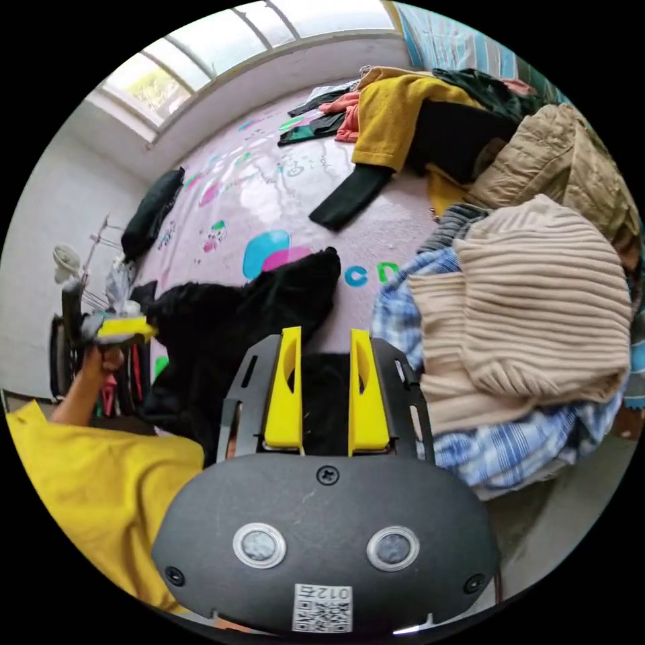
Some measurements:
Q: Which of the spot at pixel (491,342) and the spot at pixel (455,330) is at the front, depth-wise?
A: the spot at pixel (491,342)
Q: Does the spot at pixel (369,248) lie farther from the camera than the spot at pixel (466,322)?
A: yes
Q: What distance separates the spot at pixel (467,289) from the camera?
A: 0.219 meters
